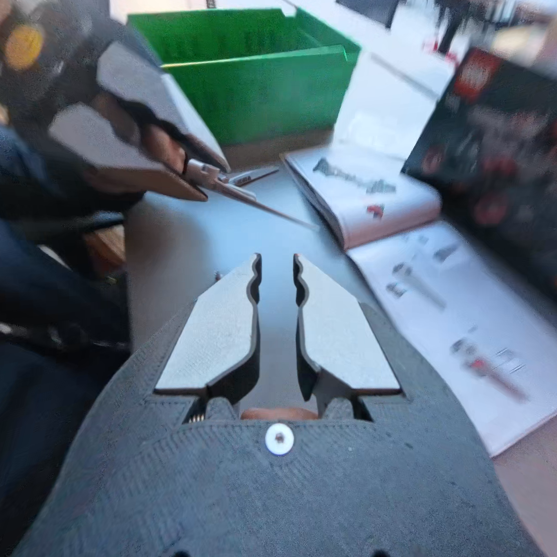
What's the distance to the spot at pixel (200, 323) from the camera position?
1: 0.009 m
2: 0.084 m
3: 0.019 m
4: 0.040 m
2: 0.084 m
What's the distance to the spot at pixel (202, 169) from the camera position?
1: 0.274 m
2: 0.125 m
3: 0.057 m
2: 0.125 m
What's the distance to the spot at pixel (549, 34) from the camera position?
1: 0.180 m
2: 0.554 m
3: 0.381 m
4: 0.262 m
4: 0.262 m
What's the distance to the spot at pixel (21, 207) from the camera position?
1: 0.276 m
2: 0.535 m
1: 0.276 m
What's the distance to the spot at pixel (416, 280) from the camera position?
1: 0.234 m
2: 0.139 m
1: 0.234 m
